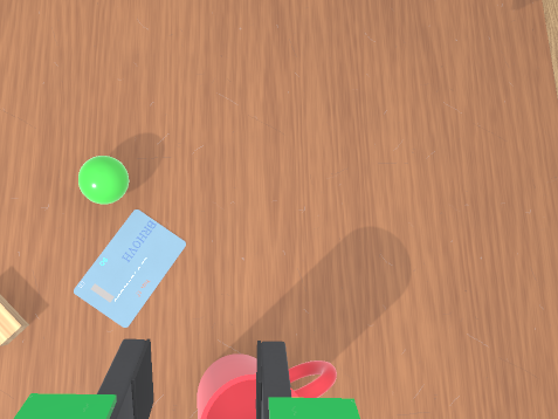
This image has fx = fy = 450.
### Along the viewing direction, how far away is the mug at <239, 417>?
36.2 centimetres

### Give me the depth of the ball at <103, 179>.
34.5 centimetres

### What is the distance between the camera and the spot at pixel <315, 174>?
42.0 centimetres

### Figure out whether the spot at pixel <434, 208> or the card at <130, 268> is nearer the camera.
the card at <130, 268>

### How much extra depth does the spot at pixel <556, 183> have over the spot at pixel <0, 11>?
6.7 centimetres

